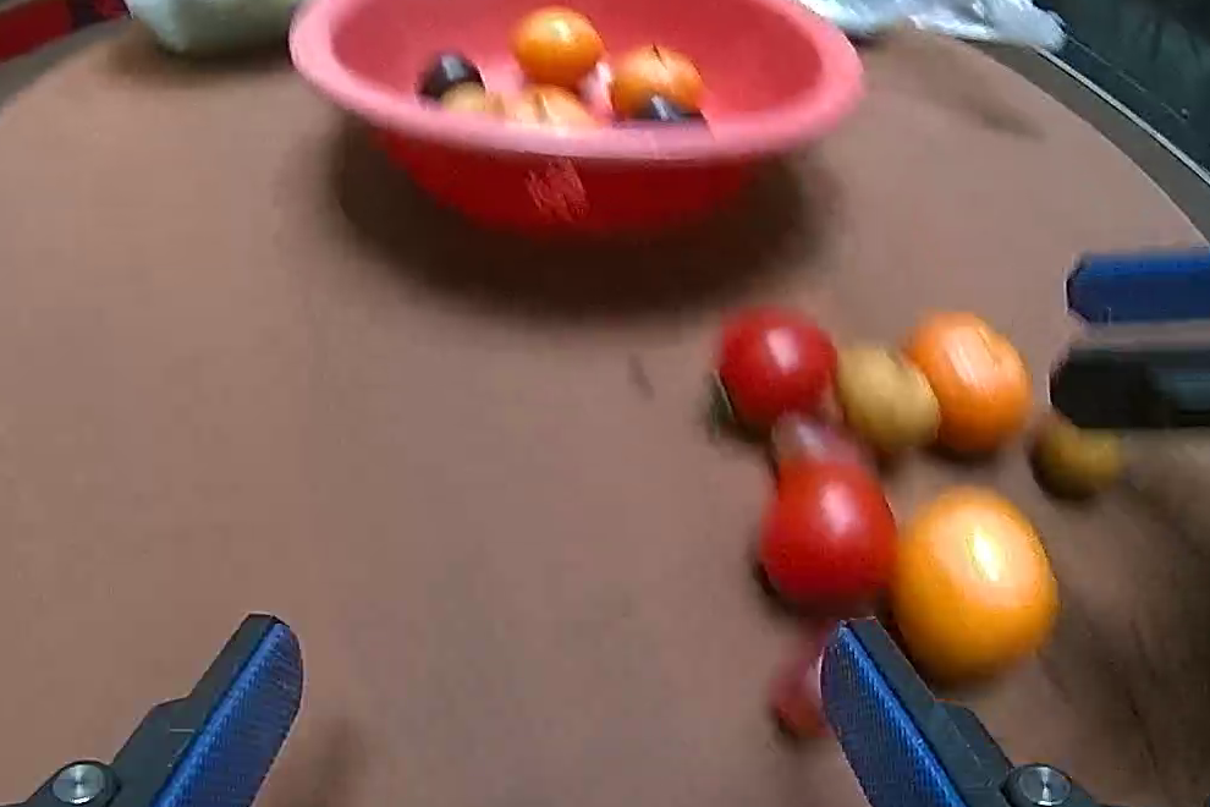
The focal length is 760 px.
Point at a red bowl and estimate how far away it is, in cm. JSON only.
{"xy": [782, 75], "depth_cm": 25.5}
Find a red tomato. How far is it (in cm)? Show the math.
Pixel: (776, 362)
Opposite edges: (756, 310), (794, 411)
Size in the image = sqrt((794 - 756)^2 + (411 - 310)^2) = 108 px
True size: about 2.7 cm
Distance from the camera = focal length * true size / size in the image = 760 * 2.7 / 108 = 19.0 cm
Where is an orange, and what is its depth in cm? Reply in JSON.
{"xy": [973, 571], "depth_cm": 13.7}
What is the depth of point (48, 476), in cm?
17.5
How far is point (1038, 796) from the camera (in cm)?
6.7
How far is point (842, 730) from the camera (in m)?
0.108
